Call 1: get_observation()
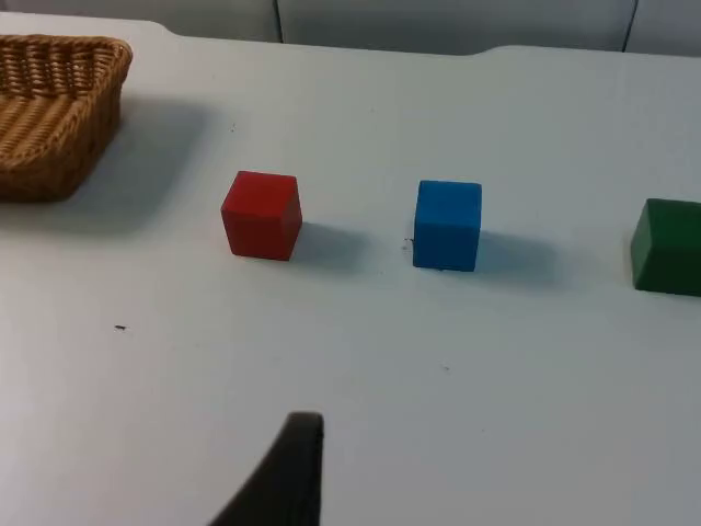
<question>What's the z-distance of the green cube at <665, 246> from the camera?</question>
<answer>47.2 cm</answer>
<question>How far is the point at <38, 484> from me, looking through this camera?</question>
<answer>42.8 cm</answer>
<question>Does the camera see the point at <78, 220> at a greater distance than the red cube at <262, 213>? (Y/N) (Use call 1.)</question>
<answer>Y</answer>
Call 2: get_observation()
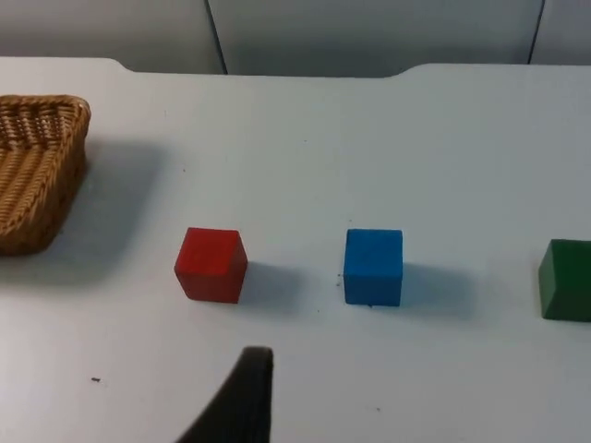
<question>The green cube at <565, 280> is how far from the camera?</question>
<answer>44.7 cm</answer>
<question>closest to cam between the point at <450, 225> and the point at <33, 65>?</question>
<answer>the point at <450, 225></answer>
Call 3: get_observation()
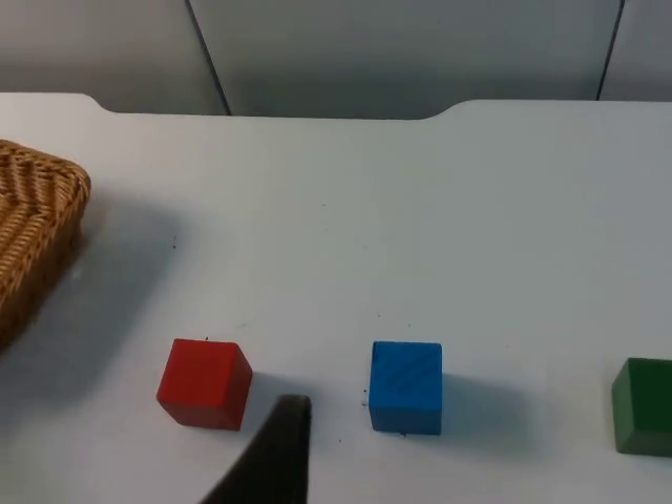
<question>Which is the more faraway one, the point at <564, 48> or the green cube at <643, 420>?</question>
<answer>the point at <564, 48></answer>
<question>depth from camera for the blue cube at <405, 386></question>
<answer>43.3 cm</answer>
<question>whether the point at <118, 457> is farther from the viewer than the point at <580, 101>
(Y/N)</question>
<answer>N</answer>
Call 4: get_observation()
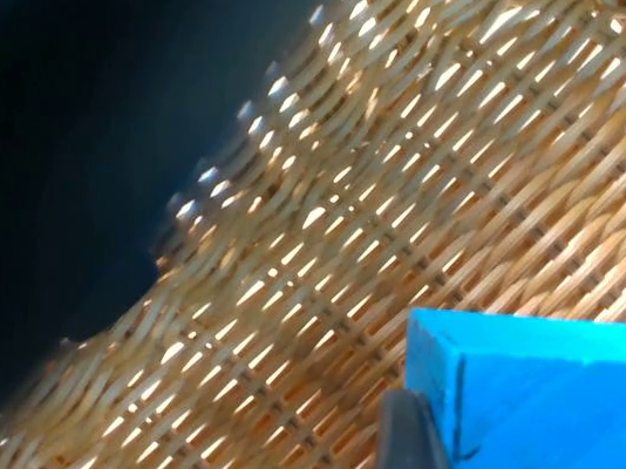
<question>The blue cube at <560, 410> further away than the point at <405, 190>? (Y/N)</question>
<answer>N</answer>
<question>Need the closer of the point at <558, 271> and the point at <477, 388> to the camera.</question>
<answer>the point at <477, 388></answer>
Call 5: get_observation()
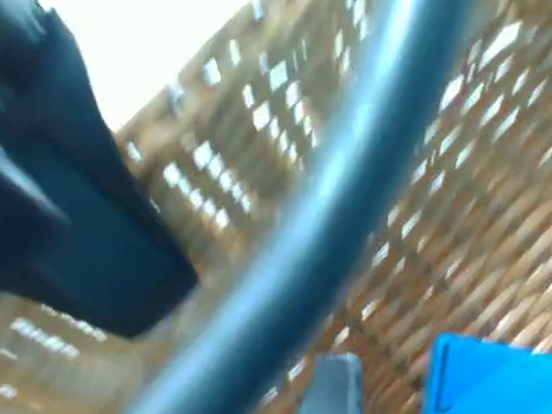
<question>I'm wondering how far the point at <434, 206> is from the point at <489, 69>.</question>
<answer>4.3 cm</answer>
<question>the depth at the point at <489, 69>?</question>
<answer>23.5 cm</answer>
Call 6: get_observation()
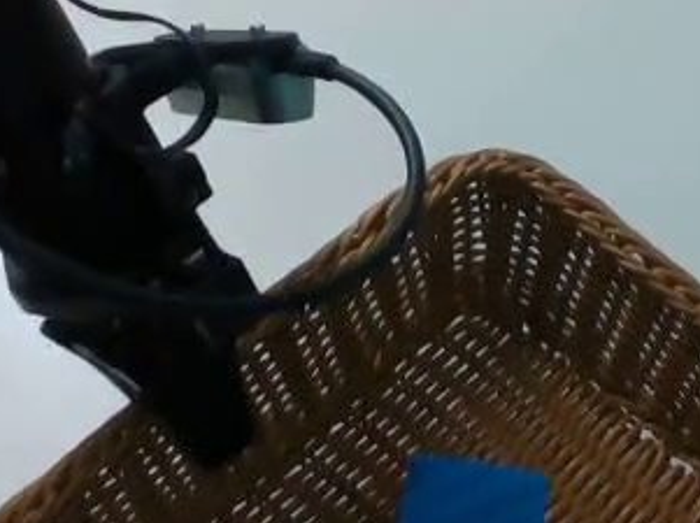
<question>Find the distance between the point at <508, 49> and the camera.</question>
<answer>75.9 cm</answer>
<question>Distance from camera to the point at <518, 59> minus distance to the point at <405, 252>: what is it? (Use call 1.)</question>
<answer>18.3 cm</answer>
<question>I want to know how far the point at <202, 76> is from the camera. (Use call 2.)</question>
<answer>74.5 cm</answer>
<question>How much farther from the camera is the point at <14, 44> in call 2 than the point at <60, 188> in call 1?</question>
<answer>27.2 cm</answer>
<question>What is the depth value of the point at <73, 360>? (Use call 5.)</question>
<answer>21.9 cm</answer>
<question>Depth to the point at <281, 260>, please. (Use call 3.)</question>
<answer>56.8 cm</answer>
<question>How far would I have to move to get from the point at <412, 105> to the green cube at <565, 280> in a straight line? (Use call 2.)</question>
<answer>29.6 cm</answer>
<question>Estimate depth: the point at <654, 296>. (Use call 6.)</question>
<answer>53.8 cm</answer>
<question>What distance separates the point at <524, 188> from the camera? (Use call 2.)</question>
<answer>56.8 cm</answer>
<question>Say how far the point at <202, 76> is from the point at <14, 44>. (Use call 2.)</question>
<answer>34.0 cm</answer>
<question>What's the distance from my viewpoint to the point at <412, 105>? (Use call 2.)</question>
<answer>66.2 cm</answer>
